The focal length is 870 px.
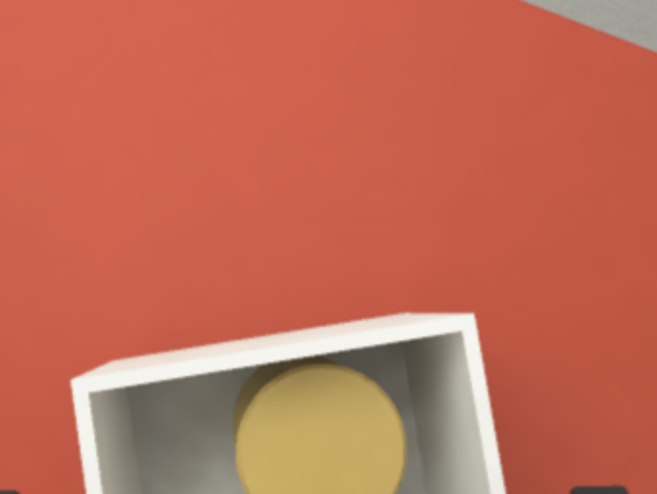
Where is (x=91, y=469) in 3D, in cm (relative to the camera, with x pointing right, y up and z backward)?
(-5.6, -5.2, -20.2)

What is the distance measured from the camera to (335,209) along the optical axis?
295mm

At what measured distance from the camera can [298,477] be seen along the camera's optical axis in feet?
0.73

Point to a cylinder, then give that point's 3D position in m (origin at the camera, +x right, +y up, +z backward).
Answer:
(317, 447), at (-0.003, -0.051, -0.223)

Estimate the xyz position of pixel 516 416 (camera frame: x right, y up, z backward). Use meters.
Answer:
(0.063, -0.057, -0.297)

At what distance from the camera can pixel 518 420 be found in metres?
0.30

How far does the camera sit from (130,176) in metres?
0.29

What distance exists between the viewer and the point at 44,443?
27.7cm

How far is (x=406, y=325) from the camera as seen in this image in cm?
21.4

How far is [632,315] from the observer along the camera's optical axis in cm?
30.5

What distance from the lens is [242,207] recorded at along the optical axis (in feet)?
0.95
